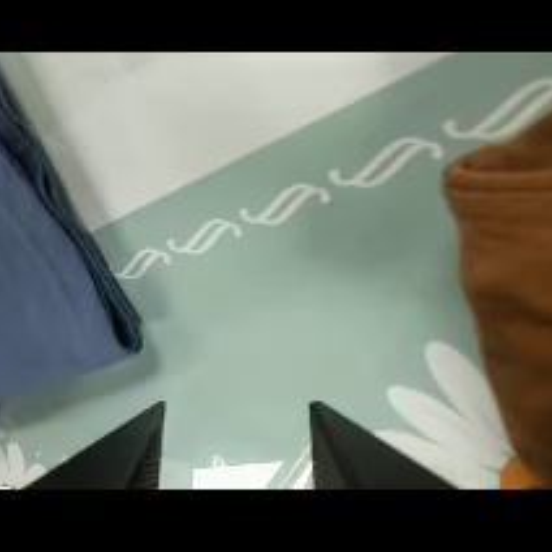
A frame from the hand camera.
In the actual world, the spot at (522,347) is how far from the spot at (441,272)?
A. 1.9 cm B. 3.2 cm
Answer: B
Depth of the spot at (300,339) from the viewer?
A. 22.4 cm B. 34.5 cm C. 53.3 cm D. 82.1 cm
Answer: A
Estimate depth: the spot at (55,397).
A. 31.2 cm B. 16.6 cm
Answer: A
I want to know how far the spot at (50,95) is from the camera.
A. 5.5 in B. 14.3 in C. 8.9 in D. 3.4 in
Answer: C
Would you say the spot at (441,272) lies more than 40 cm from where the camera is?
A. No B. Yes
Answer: A
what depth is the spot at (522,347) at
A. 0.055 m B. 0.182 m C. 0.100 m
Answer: B
